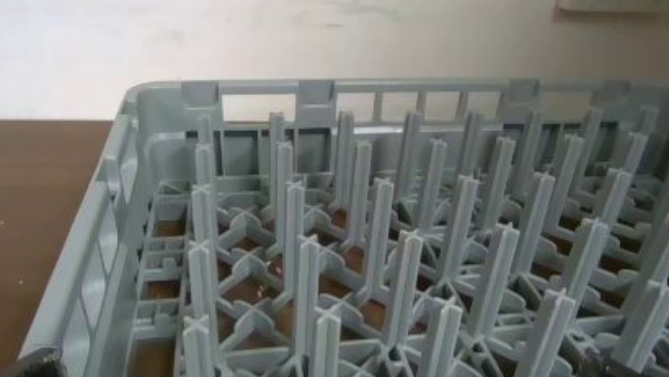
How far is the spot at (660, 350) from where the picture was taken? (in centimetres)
32.6 cm.

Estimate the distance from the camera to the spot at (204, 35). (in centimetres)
57.3 cm.

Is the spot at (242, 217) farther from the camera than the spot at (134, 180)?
Yep.

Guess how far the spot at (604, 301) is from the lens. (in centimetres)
37.4 cm.

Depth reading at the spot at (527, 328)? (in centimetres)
33.5 cm.

